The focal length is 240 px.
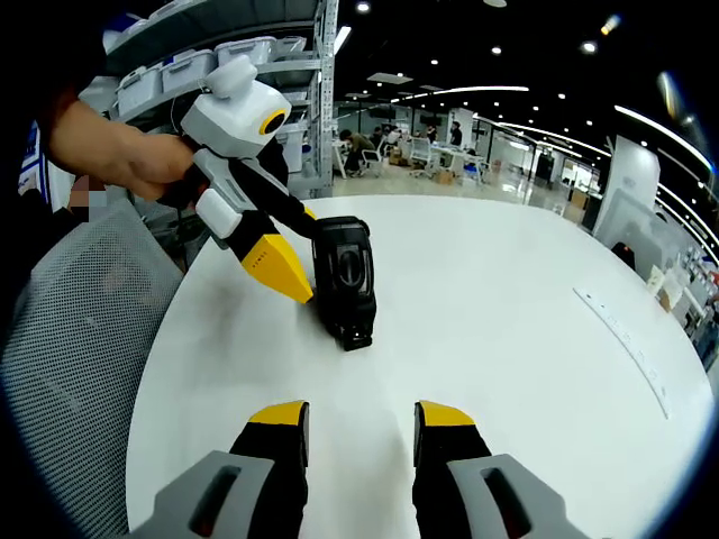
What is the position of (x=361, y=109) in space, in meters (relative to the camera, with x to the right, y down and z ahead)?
(-0.052, -4.312, 4.618)

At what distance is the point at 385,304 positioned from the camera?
9.41 inches

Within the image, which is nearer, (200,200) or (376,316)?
(200,200)

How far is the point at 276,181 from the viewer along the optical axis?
22.2cm

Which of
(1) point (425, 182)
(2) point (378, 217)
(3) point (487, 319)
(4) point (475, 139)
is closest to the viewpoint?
(3) point (487, 319)

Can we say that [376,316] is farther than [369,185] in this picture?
No

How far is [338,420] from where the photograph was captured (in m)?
0.14

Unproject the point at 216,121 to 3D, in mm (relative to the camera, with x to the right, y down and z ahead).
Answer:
(-100, -113, 110)

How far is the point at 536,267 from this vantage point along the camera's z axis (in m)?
0.33

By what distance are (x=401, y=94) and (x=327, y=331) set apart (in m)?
6.45

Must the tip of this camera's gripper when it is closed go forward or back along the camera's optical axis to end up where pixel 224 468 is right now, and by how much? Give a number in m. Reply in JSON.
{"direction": "back", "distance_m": 0.080}

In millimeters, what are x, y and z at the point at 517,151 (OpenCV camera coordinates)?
(3746, -3305, 4193)

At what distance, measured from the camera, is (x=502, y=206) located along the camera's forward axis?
2.088 feet

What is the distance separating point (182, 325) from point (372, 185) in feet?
11.73

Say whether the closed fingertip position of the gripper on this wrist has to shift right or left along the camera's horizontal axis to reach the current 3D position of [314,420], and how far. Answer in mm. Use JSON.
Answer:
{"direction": "left", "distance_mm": 37}

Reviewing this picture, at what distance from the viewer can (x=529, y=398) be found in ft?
0.49

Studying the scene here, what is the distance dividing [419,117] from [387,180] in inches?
108.01

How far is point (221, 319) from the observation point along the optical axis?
212 millimetres

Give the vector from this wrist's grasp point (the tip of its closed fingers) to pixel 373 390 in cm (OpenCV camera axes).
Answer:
(0.3, 1.4, 3.8)

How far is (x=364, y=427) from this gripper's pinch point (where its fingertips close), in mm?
35

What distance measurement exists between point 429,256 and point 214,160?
0.28m

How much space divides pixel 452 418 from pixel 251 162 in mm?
243

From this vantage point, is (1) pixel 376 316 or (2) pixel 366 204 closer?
(1) pixel 376 316

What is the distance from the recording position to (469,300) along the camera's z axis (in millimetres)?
250

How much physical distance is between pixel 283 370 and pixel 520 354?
216 millimetres

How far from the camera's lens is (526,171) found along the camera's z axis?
422.7cm

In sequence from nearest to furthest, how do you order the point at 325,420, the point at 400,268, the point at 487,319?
the point at 325,420
the point at 487,319
the point at 400,268
